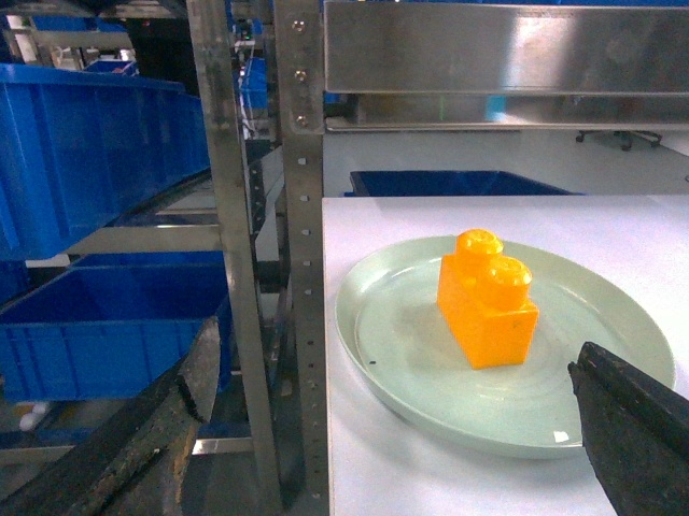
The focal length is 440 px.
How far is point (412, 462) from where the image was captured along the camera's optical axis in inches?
7.71

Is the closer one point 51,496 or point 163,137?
point 51,496

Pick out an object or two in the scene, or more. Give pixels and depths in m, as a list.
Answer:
- metal rack [233, 269]: 0.575 m

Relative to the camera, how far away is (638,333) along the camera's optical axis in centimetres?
24.8

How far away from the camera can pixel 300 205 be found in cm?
55.9

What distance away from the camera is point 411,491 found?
0.607 ft

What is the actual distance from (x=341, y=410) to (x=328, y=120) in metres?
0.297

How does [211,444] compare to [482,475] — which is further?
[211,444]

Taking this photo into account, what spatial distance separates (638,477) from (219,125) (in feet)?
1.591

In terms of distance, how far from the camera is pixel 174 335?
0.787 metres

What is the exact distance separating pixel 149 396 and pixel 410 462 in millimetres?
147

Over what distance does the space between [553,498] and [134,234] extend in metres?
0.523

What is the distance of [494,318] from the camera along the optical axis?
218mm

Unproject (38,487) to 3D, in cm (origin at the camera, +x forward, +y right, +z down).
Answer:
(6.3, -4.6, 3.2)

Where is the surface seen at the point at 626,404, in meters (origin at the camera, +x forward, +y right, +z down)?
(0.083, 0.052, 0.026)

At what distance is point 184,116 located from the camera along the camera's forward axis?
2.652 feet

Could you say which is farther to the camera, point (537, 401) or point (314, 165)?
point (314, 165)

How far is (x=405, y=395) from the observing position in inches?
8.75
